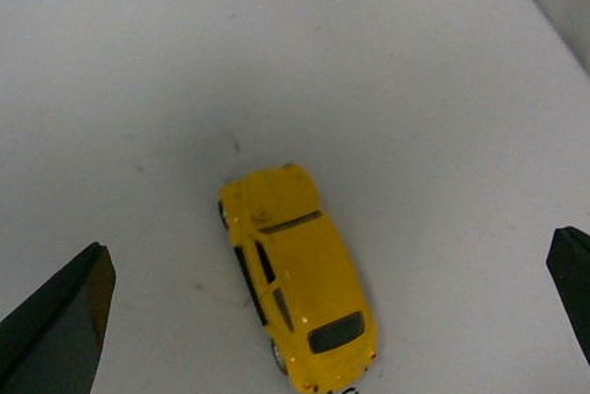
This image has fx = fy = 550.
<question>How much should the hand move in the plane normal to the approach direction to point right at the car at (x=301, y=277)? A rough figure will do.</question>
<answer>right 1 centimetre, down 10 centimetres</answer>
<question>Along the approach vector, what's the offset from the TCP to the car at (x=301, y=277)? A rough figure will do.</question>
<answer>9 centimetres</answer>
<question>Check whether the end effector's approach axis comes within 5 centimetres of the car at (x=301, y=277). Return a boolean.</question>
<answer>false</answer>
